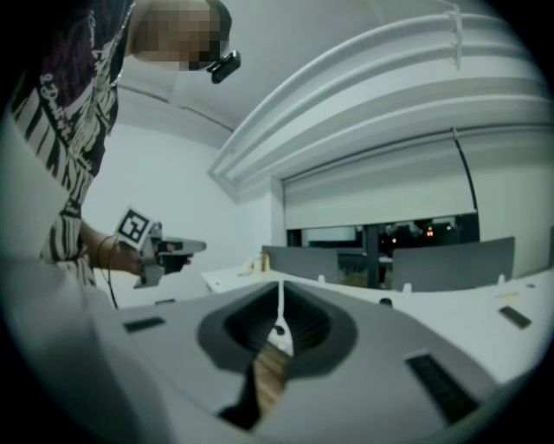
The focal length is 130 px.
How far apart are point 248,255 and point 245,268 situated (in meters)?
0.381

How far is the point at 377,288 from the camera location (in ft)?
2.795

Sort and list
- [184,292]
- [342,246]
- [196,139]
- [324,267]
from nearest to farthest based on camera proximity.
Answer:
[324,267] → [342,246] → [184,292] → [196,139]

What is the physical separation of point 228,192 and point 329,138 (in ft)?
5.261

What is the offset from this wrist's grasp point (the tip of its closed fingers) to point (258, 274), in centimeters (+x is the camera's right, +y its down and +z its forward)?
(-19.0, 45.3, 103.2)

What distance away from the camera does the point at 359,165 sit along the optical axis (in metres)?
0.982

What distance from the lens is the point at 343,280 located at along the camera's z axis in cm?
110.2

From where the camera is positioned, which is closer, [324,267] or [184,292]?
[324,267]

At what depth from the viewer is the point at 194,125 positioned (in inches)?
65.75

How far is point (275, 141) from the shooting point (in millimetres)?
1299

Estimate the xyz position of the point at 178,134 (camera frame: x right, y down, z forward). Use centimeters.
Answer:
(-153.0, -127.9, 147.8)

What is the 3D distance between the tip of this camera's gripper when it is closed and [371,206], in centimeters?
109.4

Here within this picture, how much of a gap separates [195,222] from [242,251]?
774mm

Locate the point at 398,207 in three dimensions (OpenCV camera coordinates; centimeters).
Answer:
(86.9, -8.5, 76.0)

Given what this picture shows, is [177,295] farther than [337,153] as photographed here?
Yes

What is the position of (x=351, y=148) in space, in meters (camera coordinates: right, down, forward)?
(0.588, -0.584, 0.926)

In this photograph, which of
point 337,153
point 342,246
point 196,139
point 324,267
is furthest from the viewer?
point 196,139

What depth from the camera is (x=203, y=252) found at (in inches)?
62.42

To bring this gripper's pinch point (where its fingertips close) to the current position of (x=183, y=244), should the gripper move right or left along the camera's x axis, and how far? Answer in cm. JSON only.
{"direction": "left", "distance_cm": 20.7}

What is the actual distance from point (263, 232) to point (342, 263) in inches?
35.40

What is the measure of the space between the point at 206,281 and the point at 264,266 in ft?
1.787

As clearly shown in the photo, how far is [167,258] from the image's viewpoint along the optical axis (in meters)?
0.252

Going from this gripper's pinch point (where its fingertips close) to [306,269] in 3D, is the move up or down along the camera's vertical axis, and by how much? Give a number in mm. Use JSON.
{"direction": "down", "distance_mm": 333}

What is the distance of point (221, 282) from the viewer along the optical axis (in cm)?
92.4

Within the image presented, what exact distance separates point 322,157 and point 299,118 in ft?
1.494

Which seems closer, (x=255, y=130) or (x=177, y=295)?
(x=177, y=295)

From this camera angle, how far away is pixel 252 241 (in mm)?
1656
